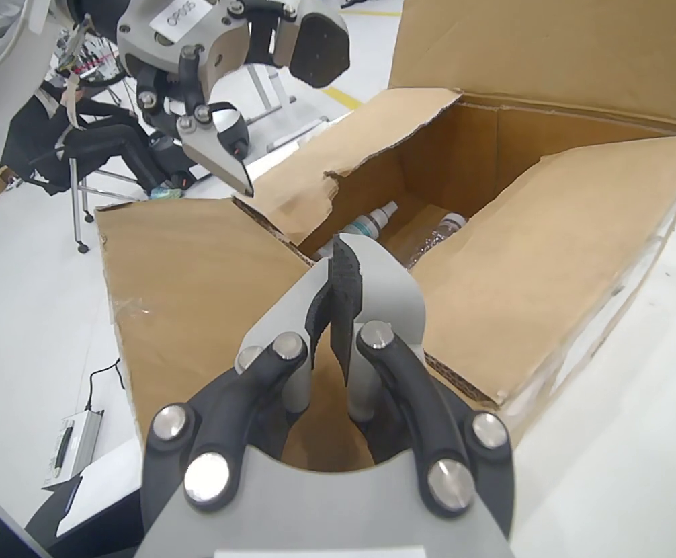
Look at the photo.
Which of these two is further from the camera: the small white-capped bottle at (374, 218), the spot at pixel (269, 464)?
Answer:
the small white-capped bottle at (374, 218)
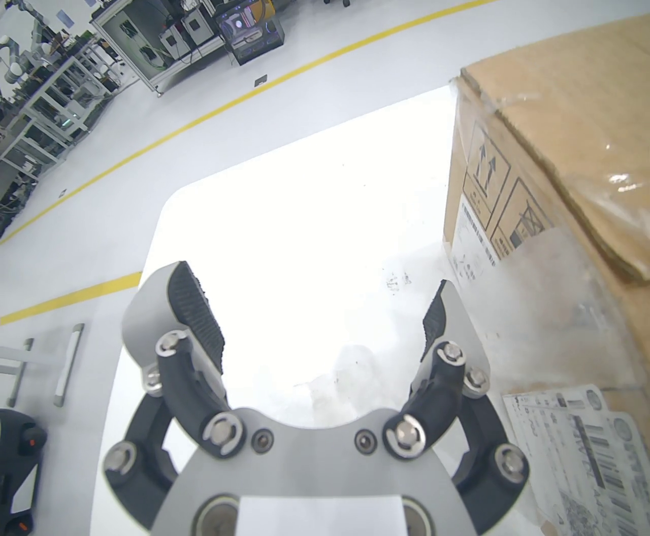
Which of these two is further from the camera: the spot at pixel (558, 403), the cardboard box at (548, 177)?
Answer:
the spot at pixel (558, 403)
